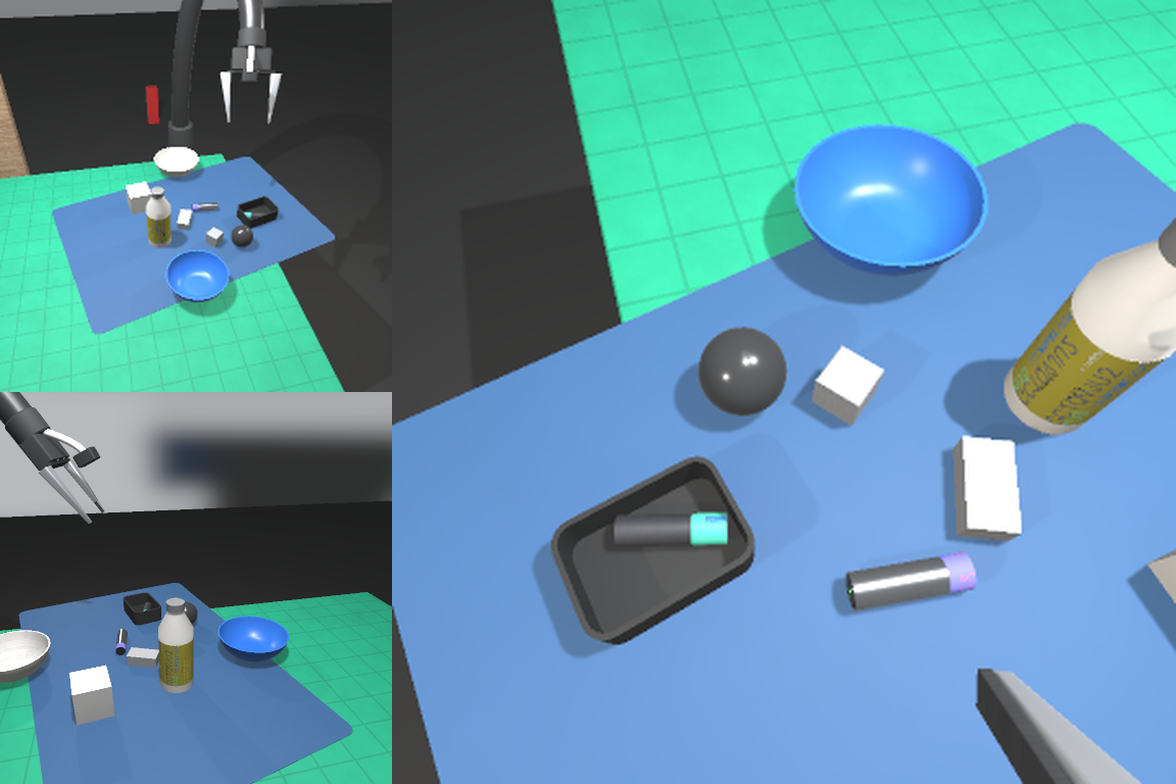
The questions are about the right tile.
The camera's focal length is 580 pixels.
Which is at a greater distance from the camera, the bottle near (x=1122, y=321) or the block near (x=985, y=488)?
The block lies farther out.
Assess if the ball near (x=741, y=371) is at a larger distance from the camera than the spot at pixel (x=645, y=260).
No
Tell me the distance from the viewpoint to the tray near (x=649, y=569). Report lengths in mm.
I'd say 336 mm.
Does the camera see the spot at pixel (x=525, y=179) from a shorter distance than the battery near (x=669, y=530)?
No
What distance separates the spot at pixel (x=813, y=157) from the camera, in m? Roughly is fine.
It's 0.44 m away.
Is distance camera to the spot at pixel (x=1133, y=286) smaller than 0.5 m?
Yes
